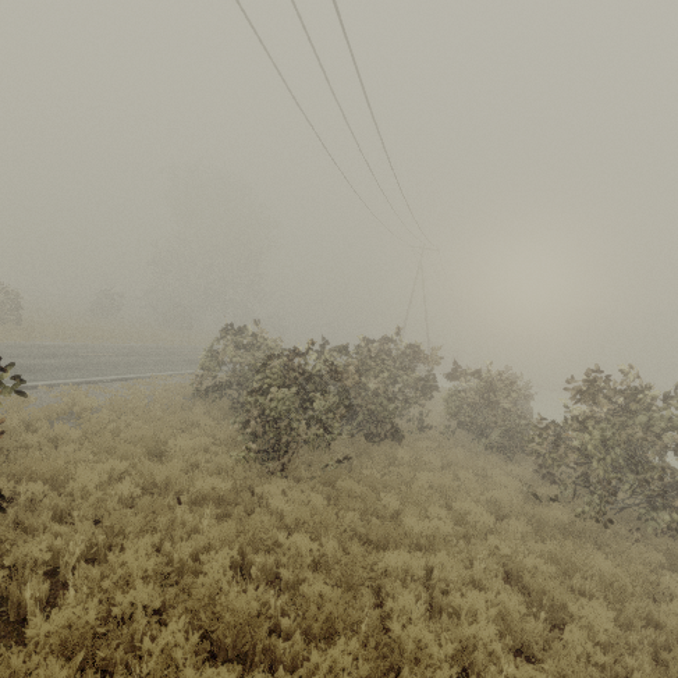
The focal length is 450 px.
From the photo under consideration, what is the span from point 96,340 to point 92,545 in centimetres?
2338

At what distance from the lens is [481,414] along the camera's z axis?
15500mm

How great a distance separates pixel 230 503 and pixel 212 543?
5.30ft

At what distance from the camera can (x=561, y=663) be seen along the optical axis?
5.29 metres

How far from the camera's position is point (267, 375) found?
10266mm

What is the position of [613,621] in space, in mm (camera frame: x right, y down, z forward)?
(3865, 4010, 6495)

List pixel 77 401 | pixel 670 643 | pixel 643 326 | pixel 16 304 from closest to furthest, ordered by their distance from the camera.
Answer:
pixel 670 643, pixel 77 401, pixel 16 304, pixel 643 326

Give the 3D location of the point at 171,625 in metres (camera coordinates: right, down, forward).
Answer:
(-1.61, 2.74, 4.18)

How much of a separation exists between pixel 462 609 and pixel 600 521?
6.29 meters

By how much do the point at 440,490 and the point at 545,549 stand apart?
3.26 m

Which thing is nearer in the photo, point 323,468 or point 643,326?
point 323,468

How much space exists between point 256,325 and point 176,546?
9.55 metres

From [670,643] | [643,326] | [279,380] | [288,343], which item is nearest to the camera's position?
[670,643]

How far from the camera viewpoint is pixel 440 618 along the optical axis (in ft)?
20.1

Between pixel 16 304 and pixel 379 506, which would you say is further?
pixel 16 304

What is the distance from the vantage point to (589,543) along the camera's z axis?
9.19 m

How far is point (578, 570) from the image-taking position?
800 centimetres

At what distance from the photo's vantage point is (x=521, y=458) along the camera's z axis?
15212 millimetres

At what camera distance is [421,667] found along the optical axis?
4694 millimetres

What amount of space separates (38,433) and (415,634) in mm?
8109

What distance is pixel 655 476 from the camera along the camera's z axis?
30.1 ft

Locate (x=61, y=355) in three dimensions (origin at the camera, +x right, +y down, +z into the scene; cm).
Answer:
(-1145, 70, 1783)

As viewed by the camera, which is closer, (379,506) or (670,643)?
(670,643)
